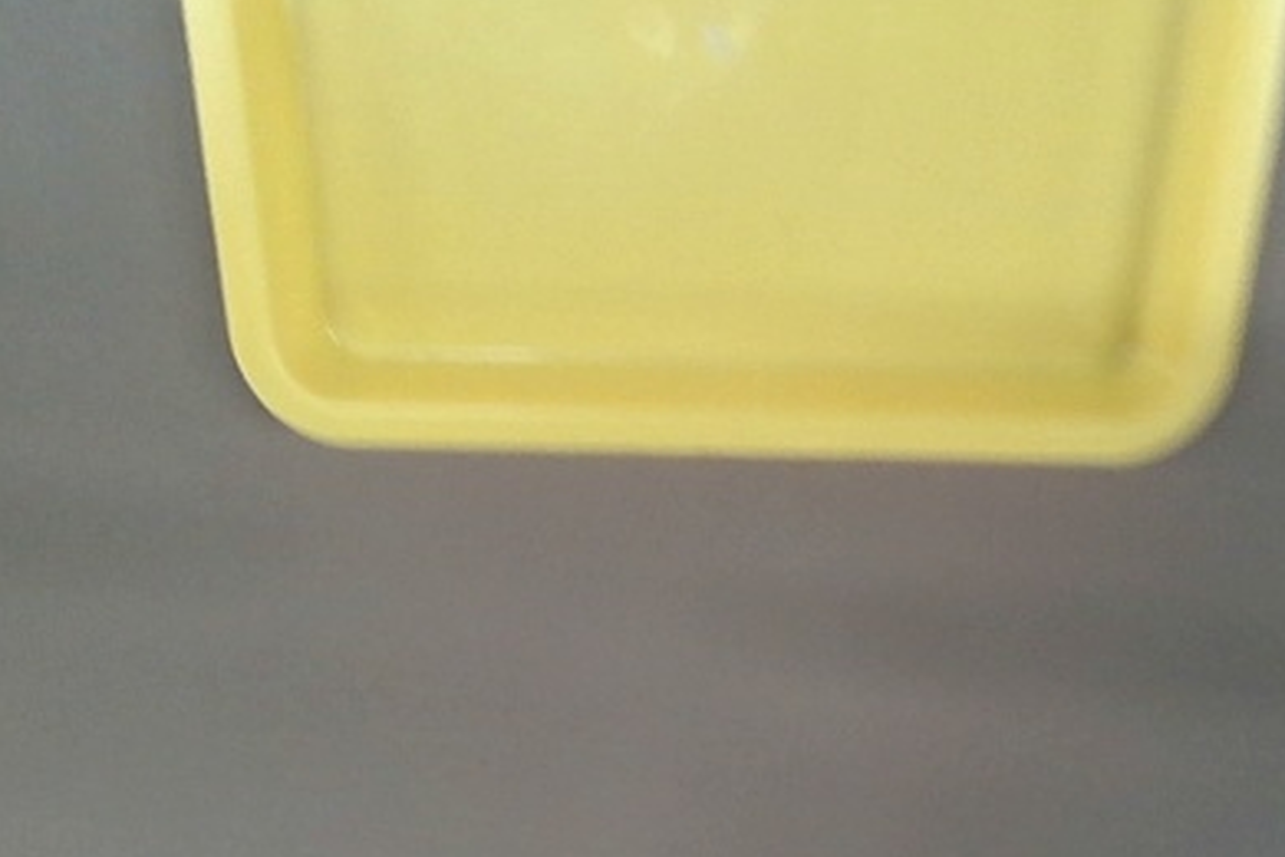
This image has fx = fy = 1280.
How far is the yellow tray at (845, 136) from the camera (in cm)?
40.0
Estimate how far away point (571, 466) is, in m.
0.470
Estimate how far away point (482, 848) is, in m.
0.541
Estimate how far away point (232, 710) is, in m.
0.514
